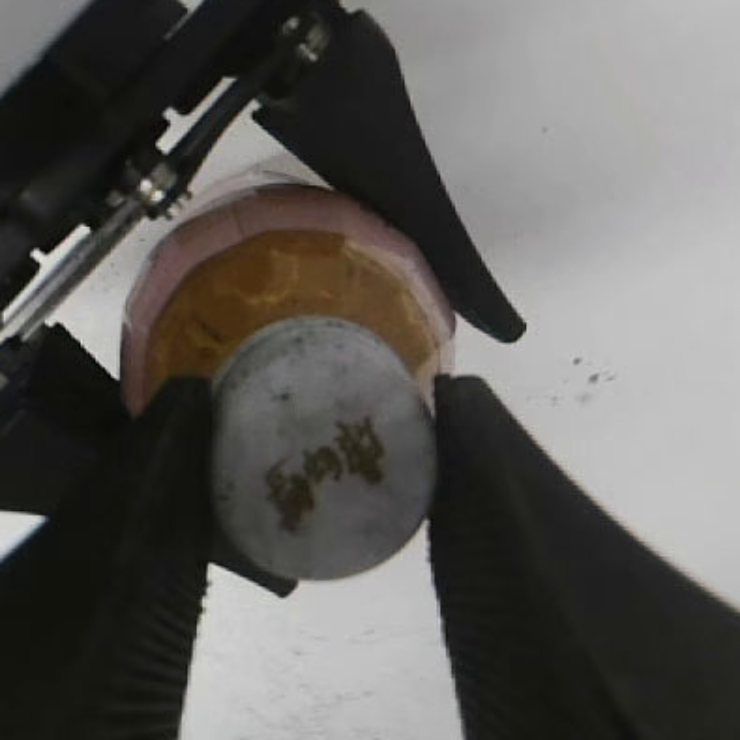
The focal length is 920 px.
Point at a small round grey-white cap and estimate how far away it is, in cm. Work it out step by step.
Location: (323, 426)
Endpoints: (325, 317), (325, 577)
Span in the image = 577 − 317 = 260 px
True span ≈ 3.1 cm
Distance = focal length × true span / span in the image = 920 × 3.1 / 260 = 11.0 cm
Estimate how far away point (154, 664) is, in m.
0.081
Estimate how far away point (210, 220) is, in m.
0.163
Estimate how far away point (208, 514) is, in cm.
11.0
